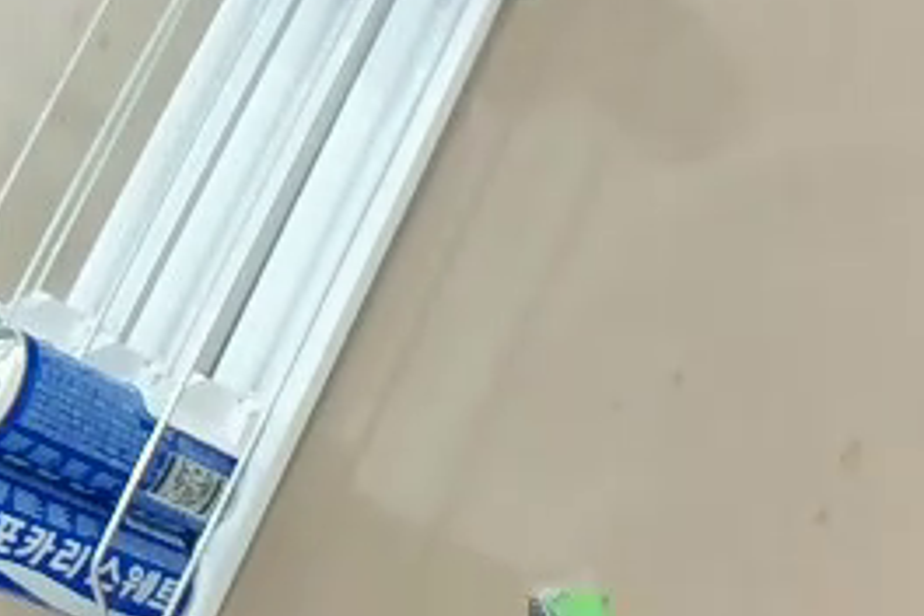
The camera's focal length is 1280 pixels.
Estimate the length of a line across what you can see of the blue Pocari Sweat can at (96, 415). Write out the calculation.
Actual size ≈ 5.0 cm
Opposite edges: (64, 483), (114, 379)
Size in pixels = sqrt((114 - 64)^2 + (483 - 379)^2) = 115 px
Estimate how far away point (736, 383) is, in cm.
44.5
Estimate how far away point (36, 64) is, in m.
0.92
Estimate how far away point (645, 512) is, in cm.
44.8
